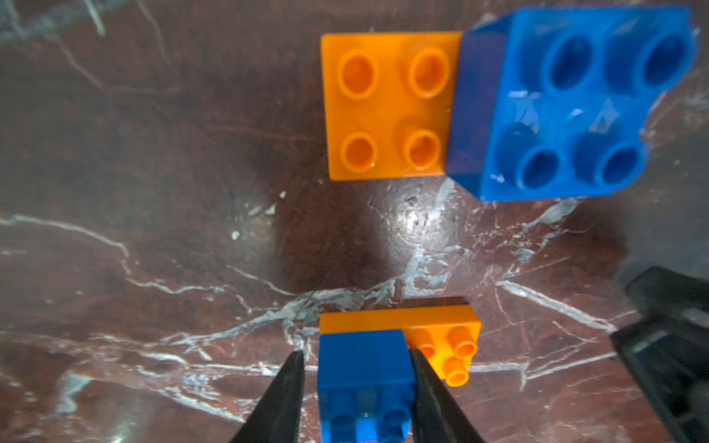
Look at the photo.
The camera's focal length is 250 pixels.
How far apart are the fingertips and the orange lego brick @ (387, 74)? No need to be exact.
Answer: roughly 0.09 m
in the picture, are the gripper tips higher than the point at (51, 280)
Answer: no
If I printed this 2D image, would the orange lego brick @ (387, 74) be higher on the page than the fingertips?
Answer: yes
